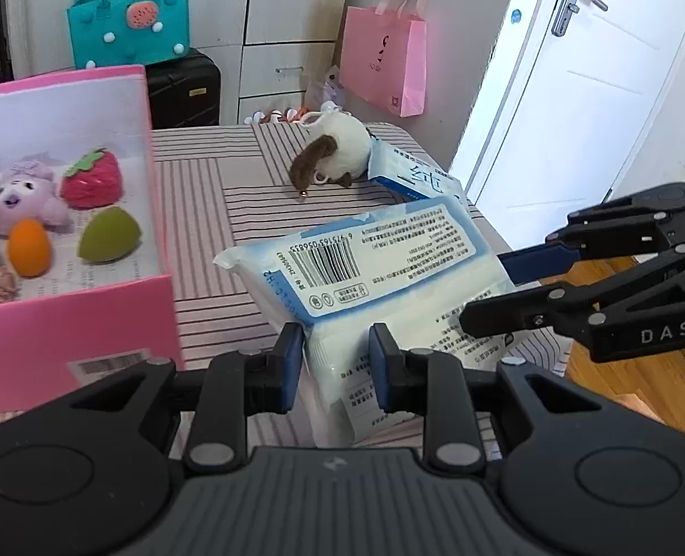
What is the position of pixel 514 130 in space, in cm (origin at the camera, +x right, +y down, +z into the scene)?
(45.3, -37.8, 98.7)

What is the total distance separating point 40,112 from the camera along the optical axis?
31.3cm

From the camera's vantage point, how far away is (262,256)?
0.164 m

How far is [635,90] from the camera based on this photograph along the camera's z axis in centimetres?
106.0

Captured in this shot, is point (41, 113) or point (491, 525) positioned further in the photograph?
point (41, 113)

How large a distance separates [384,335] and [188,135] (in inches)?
16.52

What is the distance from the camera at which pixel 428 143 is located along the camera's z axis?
3.463ft

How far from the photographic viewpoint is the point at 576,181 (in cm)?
130.4

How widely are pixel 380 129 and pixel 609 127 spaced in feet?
3.546

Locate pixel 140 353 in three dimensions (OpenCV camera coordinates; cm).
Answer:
(-11.0, 4.3, 21.0)

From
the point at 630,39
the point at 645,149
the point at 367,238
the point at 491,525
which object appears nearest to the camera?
the point at 491,525

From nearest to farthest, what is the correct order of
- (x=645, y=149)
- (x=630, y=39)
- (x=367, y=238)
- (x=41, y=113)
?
(x=367, y=238) < (x=41, y=113) < (x=630, y=39) < (x=645, y=149)

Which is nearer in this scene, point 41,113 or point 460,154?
point 41,113

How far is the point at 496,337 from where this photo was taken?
0.196 metres

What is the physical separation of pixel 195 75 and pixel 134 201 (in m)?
0.708

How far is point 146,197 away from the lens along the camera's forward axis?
0.362 m

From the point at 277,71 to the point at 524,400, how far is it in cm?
137.8

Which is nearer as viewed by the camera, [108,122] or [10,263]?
[10,263]

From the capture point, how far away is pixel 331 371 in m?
0.155

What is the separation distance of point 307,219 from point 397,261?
0.735 ft

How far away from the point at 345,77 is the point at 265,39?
28.5 centimetres

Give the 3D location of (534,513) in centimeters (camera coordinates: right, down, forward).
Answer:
(2.6, 3.3, 4.7)

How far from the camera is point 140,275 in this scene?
0.995 feet
